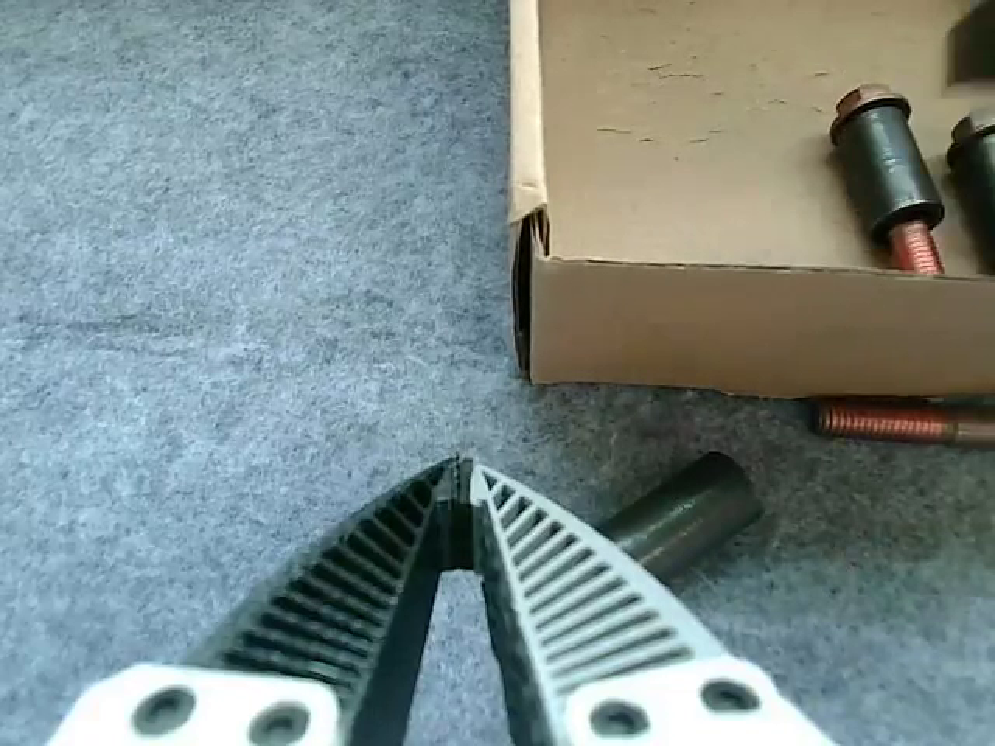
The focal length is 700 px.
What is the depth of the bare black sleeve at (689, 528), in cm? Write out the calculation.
Physical size ≈ 1.6 cm
Opposite edges: (661, 485), (706, 552)
Size in the image = √((706 − 661)² + (552 − 485)²) = 81 px
Depth = focal length × physical size / size in the image = 700 × 1.6 / 81 = 13.8 cm
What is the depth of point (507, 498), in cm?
11.8
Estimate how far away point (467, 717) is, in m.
0.139
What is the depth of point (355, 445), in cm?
16.4
